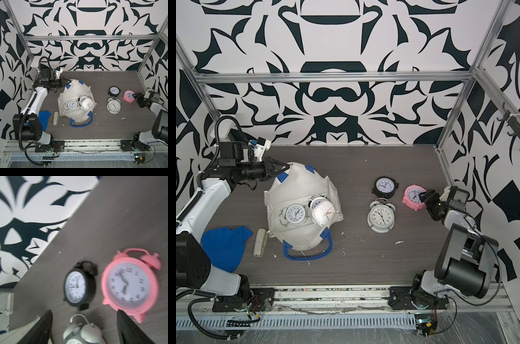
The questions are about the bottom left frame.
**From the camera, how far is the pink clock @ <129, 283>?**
It's 0.184 m away.

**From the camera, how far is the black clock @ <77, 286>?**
It's 0.272 m away.

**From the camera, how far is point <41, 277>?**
It's 0.551 m away.

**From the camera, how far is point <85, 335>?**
It's 0.212 m away.

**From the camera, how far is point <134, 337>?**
It's 0.061 m away.

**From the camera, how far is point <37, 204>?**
It's 0.391 m away.

